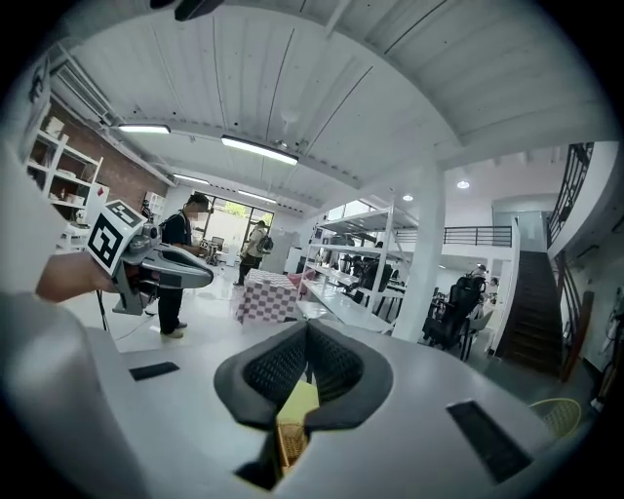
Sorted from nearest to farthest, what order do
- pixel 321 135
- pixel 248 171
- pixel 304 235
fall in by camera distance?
pixel 321 135, pixel 248 171, pixel 304 235

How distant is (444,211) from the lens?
1.310 meters

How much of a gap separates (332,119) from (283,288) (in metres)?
2.205

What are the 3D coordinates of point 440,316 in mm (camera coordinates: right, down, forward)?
(1808, 989, 1530)

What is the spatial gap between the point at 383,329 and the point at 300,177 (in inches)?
130.22

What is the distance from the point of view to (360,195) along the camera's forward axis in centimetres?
291.0

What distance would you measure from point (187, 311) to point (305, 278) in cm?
231.3

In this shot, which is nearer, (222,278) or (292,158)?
(292,158)

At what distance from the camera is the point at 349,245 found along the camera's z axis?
2463 millimetres

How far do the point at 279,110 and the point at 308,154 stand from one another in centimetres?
95.1

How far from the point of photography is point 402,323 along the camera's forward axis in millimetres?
1319

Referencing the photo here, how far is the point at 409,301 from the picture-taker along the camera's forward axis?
132.9cm

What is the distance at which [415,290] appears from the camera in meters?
1.293

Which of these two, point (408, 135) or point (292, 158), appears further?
point (292, 158)

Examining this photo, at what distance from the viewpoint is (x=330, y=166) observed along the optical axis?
8.372 feet

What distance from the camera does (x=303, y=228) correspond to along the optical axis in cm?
539.9

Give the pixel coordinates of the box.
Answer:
(285, 443)

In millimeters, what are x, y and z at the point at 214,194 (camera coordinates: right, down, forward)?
(-3372, -1805, 4552)
